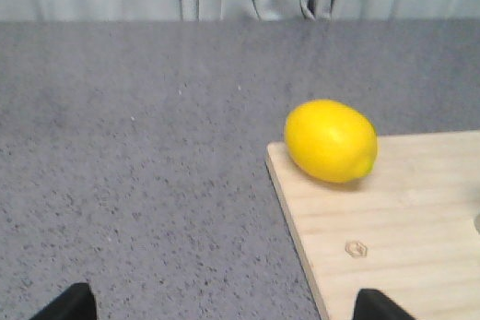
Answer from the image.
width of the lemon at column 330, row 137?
around 7.5 cm
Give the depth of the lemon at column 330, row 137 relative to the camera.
around 36.4 cm
